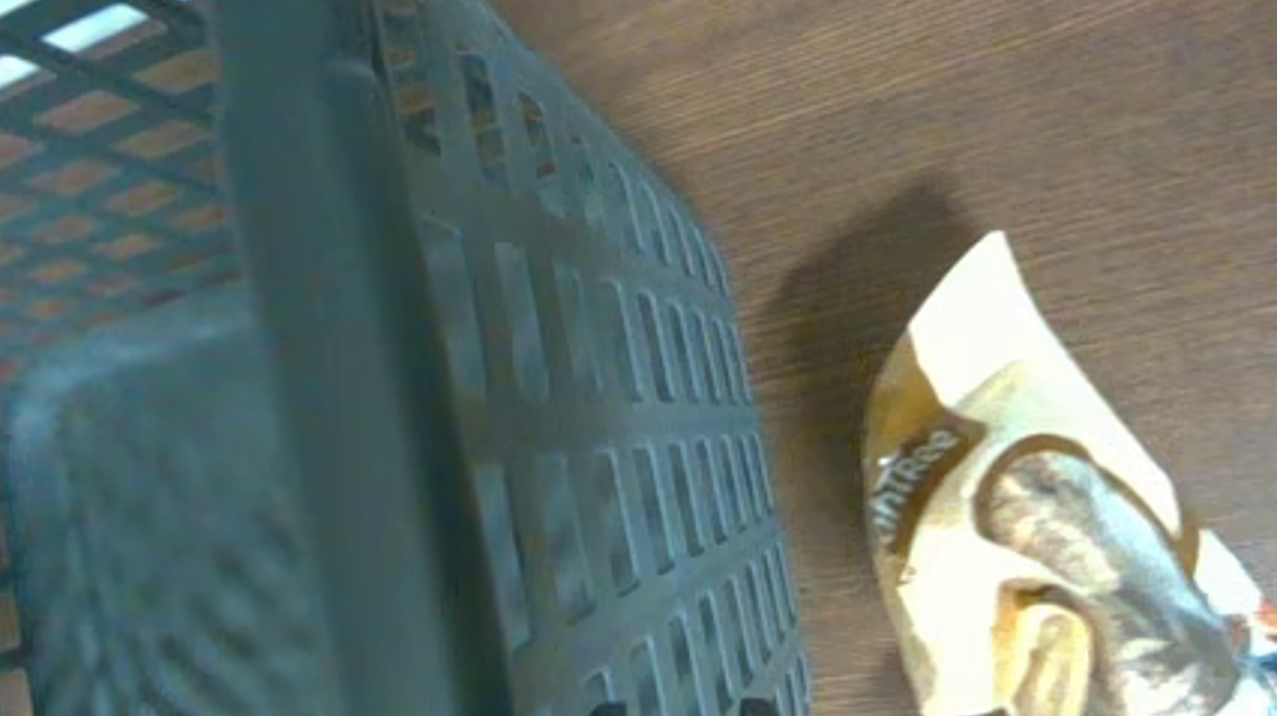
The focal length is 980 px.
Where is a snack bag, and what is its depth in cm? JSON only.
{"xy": [1074, 606], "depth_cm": 29.6}
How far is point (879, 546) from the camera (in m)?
0.314
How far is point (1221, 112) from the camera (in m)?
0.312
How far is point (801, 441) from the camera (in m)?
0.360
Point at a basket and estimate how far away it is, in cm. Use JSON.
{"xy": [229, 543], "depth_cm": 42.5}
